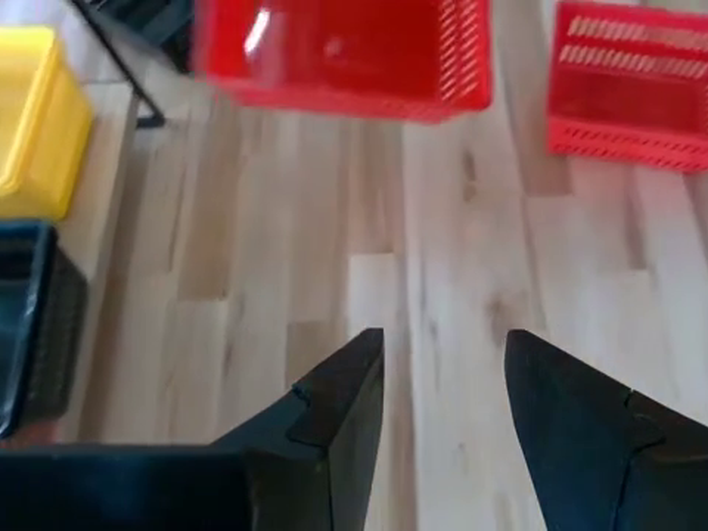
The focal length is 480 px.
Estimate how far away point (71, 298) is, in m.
0.279
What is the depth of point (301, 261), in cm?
35.9
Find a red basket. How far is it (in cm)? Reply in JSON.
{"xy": [658, 98], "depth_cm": 40.3}
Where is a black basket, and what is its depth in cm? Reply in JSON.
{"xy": [9, 280], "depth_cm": 30.0}
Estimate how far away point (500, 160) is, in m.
0.387
